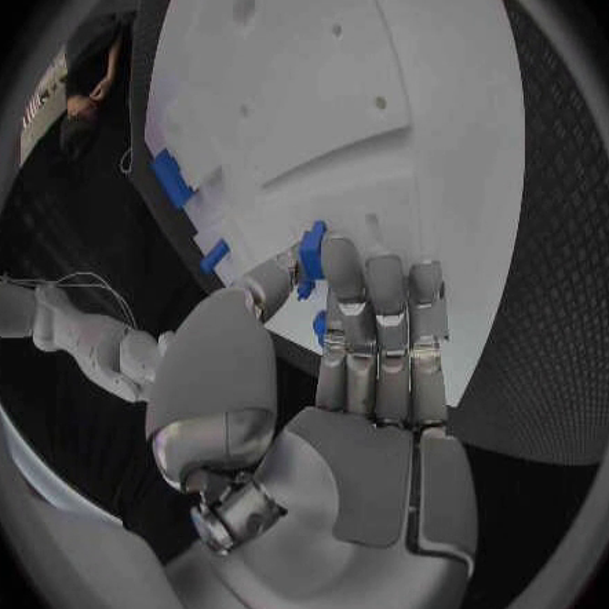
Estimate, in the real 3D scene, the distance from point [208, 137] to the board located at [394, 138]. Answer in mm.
149 mm
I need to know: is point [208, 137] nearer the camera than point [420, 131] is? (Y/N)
N
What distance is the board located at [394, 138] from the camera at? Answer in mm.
68 mm
